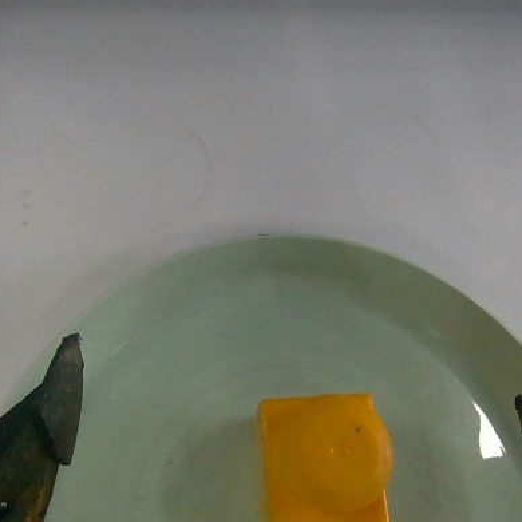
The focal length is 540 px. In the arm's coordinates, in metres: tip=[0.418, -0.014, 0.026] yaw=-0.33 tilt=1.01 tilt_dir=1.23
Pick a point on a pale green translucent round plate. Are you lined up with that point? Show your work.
Pale green translucent round plate: at (212, 332)
Spot straight below the gripper: (286, 427)
Gap right in the picture ≈ -0.021 m
Gap up in the picture ≈ 0.043 m
Picture right, in the arm's axes = (cos(yaw), sin(yaw)) = (cos(-0.33), sin(-0.33)) = (0.946, -0.324)
Picture up, in the arm's axes = (-sin(yaw), cos(yaw)) = (0.324, 0.946)
Move = gap right × picture right + gap up × picture up = -0.021 × (0.946, -0.324) + 0.043 × (0.324, 0.946) = (-0.006, 0.047) m
Goal = tip + move = (0.418, -0.014) + (-0.006, 0.047) = (0.412, 0.033) m
Length of the move = √((-0.006)² + 0.047²) = 0.047 m
Lined up (within 0.02 m)? 0.047 ≥ 0.02, so no
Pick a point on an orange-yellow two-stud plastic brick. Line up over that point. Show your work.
Orange-yellow two-stud plastic brick: at (331, 493)
Spot straight below the gripper: (286, 427)
Gap right in the picture ≈ 0.009 m
Gap up in the picture ≈ -0.014 m
Picture right, in the arm's axes = (cos(yaw), sin(yaw)) = (cos(-0.33), sin(-0.33)) = (0.946, -0.324)
Picture up, in the arm's axes = (-sin(yaw), cos(yaw)) = (0.324, 0.946)
Move = gap right × picture right + gap up × picture up = 0.009 × (0.946, -0.324) + (-0.014) × (0.324, 0.946) = (0.004, -0.016) m
Goal = tip + move = (0.418, -0.014) + (0.004, -0.016) = (0.422, -0.030) m
Length of the move = √(0.004² + (-0.016)²) = 0.016 m
Lined up before the move (within 0.02 m)? 0.016 < 0.02, so yes
